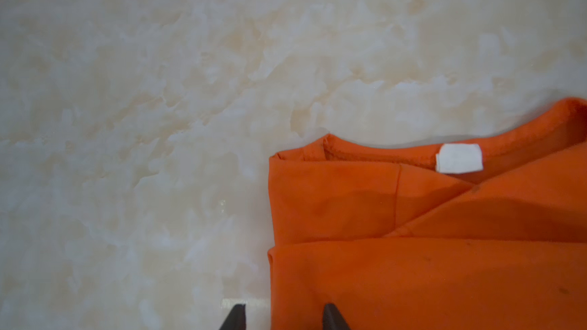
1. Should the TCP slide left or right to align with the small white neck label located at column 459, row 162?
Right.
2. Robot self-check: advance 40 millimetres in gripper direction; still short of the small white neck label located at column 459, row 162? Write 1 for yes and 0 for no.
1
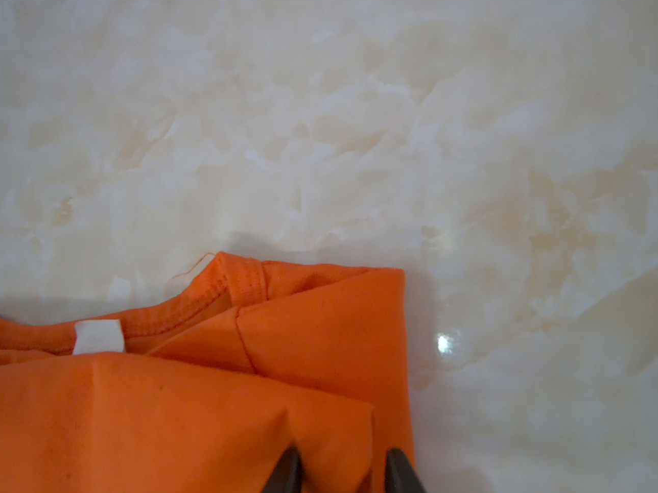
3. Should the TCP slide left or right to align with the white neck label located at column 99, row 338?
Left.
4. Robot self-check: advance 30 millimetres in gripper direction; still short of the white neck label located at column 99, row 338? Write 1 for yes and 0 for no.
1
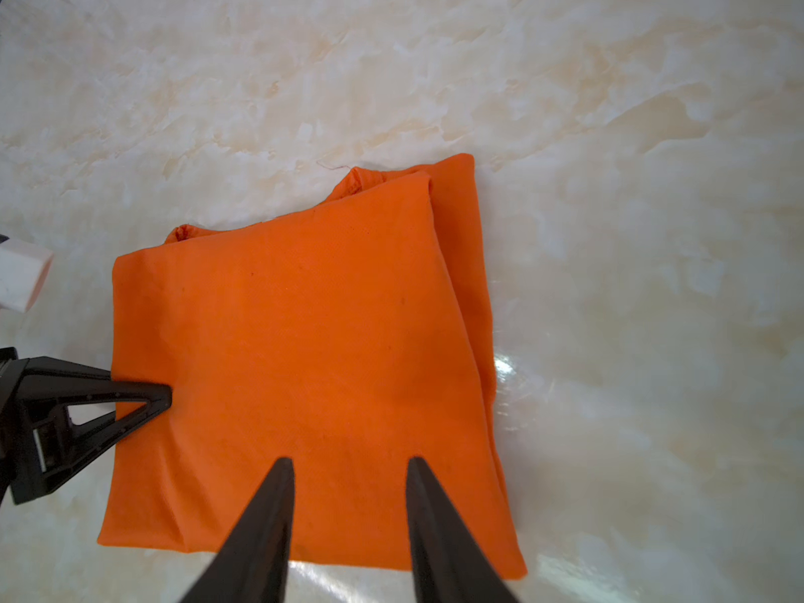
5. Should the TCP slide left or right to align with the orange cloth located at column 297, row 339?
Left.
6. Robot self-check: advance 200 millimetres in gripper direction; still short of the orange cloth located at column 297, row 339? Write 1 for yes and 0 for no.
0
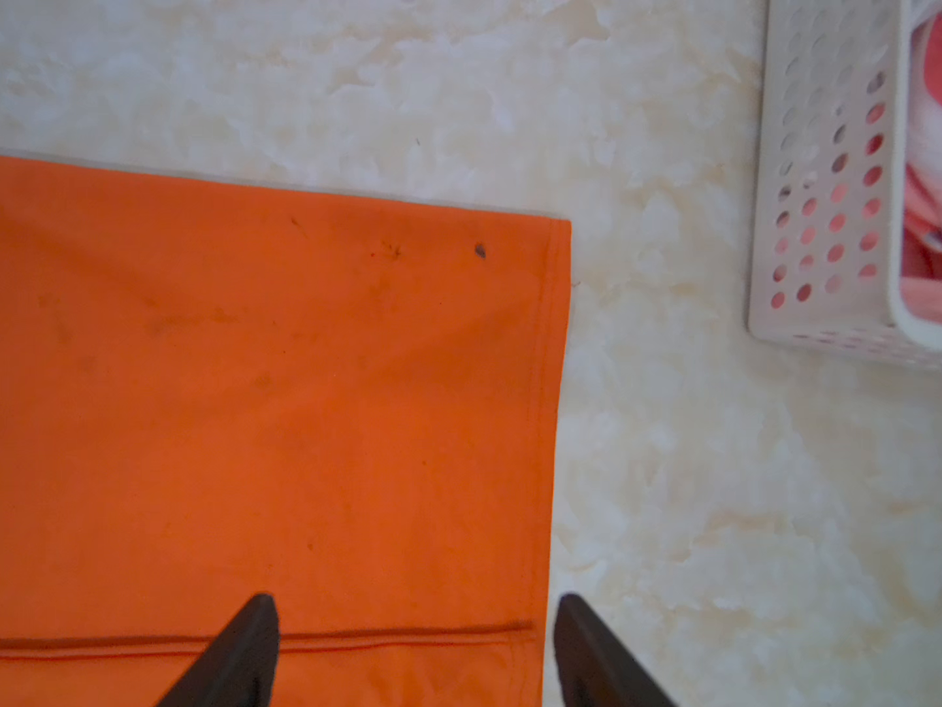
7. Should the TCP slide left or right to align with the white slotted basket located at column 824, row 203?
Right.
